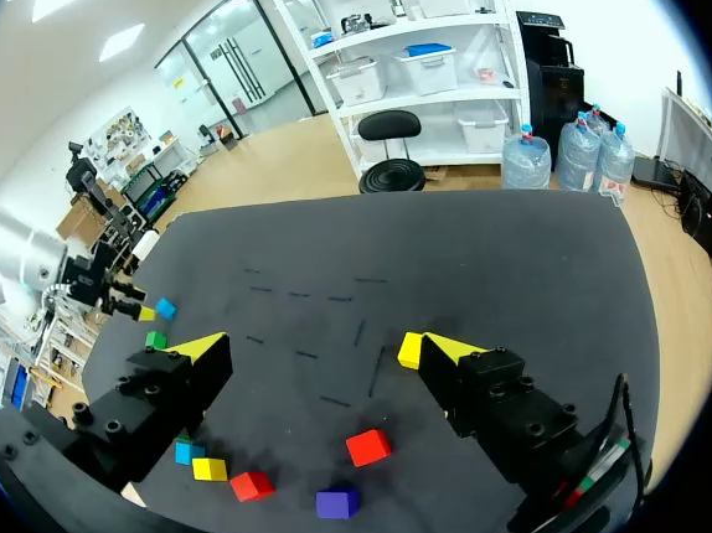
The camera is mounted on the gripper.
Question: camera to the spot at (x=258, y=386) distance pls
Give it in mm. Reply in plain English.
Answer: The distance between the lens and the spot at (x=258, y=386) is 295 mm.

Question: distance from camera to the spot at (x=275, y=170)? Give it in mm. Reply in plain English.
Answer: The spot at (x=275, y=170) is at a depth of 2565 mm.

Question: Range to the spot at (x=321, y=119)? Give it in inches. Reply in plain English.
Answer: From where the picture was taken, the spot at (x=321, y=119) is about 125.7 in away.

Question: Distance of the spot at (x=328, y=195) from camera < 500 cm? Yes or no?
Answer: Yes.

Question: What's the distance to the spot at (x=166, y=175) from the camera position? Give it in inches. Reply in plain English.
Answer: Measured from the camera, the spot at (x=166, y=175) is 141.0 in away.

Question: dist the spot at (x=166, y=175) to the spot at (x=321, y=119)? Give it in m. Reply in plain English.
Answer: The distance of the spot at (x=166, y=175) from the spot at (x=321, y=119) is about 2.980 m.

